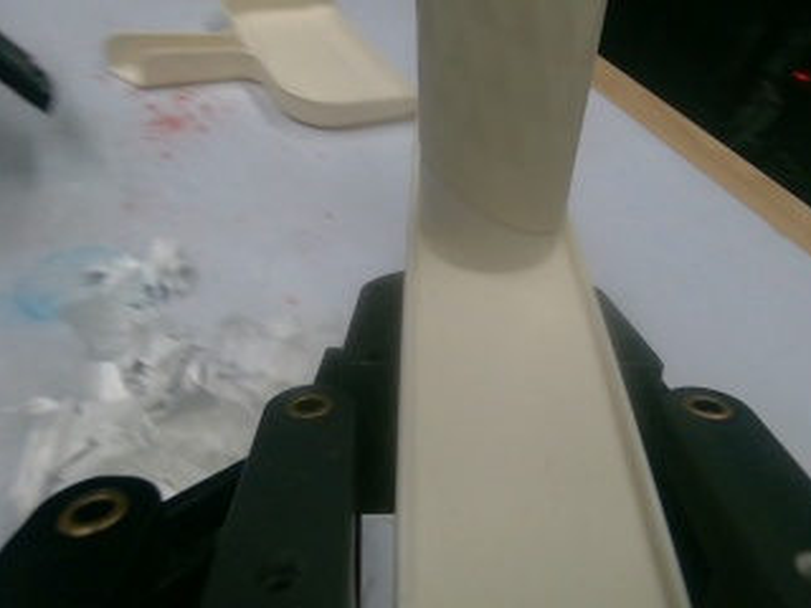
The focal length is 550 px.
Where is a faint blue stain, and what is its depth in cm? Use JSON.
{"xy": [54, 282], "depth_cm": 22.8}
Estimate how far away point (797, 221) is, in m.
0.405
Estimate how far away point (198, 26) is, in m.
0.394
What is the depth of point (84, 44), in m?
0.352
